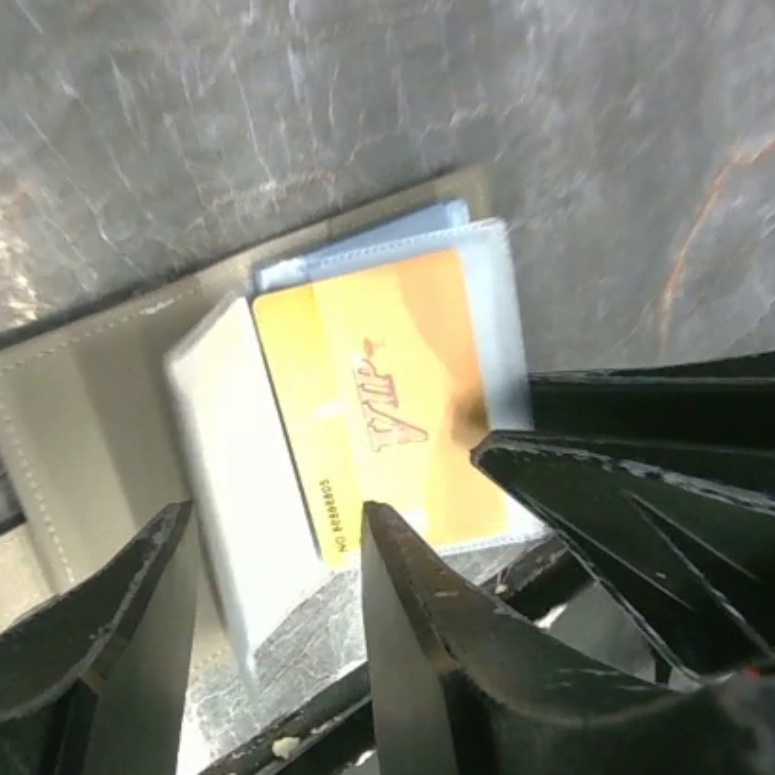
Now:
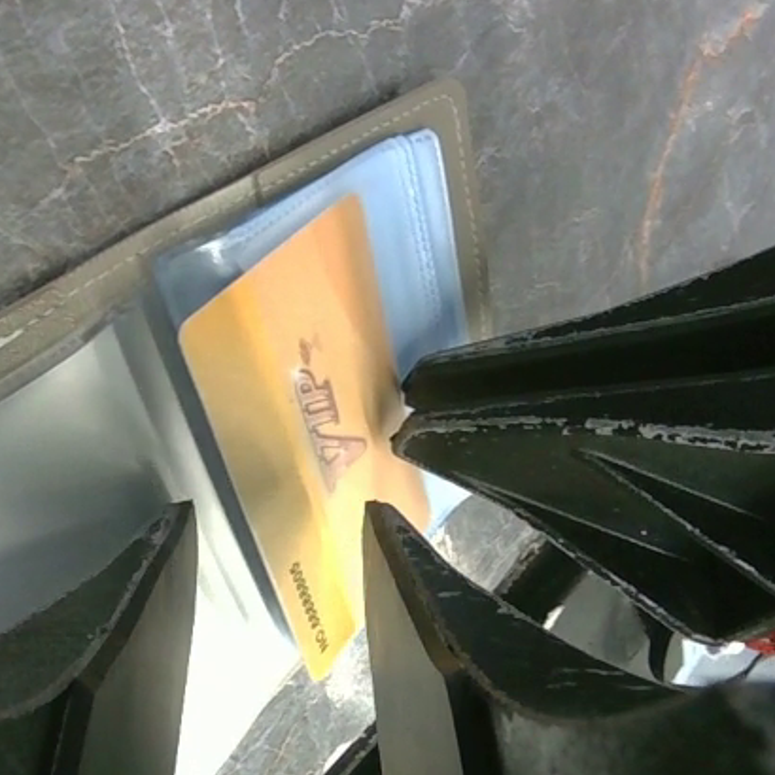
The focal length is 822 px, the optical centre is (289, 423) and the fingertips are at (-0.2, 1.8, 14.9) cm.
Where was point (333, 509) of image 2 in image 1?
[370, 461]
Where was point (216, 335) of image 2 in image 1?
[295, 323]
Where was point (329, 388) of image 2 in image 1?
[391, 380]
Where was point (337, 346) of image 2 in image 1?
[402, 351]
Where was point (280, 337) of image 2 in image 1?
[346, 332]
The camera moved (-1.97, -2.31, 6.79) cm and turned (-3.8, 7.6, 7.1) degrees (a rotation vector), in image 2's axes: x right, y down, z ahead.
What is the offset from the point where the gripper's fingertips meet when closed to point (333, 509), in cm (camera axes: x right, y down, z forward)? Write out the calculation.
Same point in image 1: (370, 461)
Lens distortion: small
Corrected for the turn = (370, 461) rotated by (3.8, -7.6, -7.1) degrees = (262, 403)
Shift in y = 403 - 509 = -106 px
Pixels from centre = 403 - 423 = -20 px
Depth = (focal length * move down - pixels from centre * move ahead) / shift = (822 * (-2.31) - (-20) * 6.79) / (-106) = (-1898.82 - (-135.8)) / (-106) = -1763.02 / (-106) = 16.6 cm
Right of the camera = (x - centre x) * depth / focal length = (333 - 289) * 16.6 / 822 = 0.9 cm
Down from the camera = (y - centre y) * depth / focal length = (509 - 423) * 16.6 / 822 = 1.7 cm
Offset = (right, down, depth) - fingertips = (0.9, 1.7, 16.6) - (-0.2, 1.8, 14.9) = (1.1, -0.1, 1.7) cm
Between the fingers? maybe
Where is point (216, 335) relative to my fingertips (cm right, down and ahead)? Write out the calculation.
Same point in image 1: (295, 323)
Lens distortion: small
Corrected for the turn = (295, 323) rotated by (3.8, -7.6, -7.1) degrees = (169, 273)
Shift in y = 273 - 335 = -62 px
Pixels from centre = 273 - 423 = -150 px
Depth = (focal length * move down - pixels from centre * move ahead) / shift = (822 * (-2.31) - (-150) * 6.79) / (-62) = (-1898.82 - (-1018.5)) / (-62) = -880.32 / (-62) = 14.2 cm
Right of the camera = (x - centre x) * depth / focal length = (216 - 289) * 14.2 / 822 = -1.3 cm
Down from the camera = (y - centre y) * depth / focal length = (335 - 423) * 14.2 / 822 = -1.5 cm
Offset = (right, down, depth) - fingertips = (-1.3, -1.5, 14.2) - (-0.2, 1.8, 14.9) = (-1.1, -3.3, -0.7) cm
Between the fingers? no
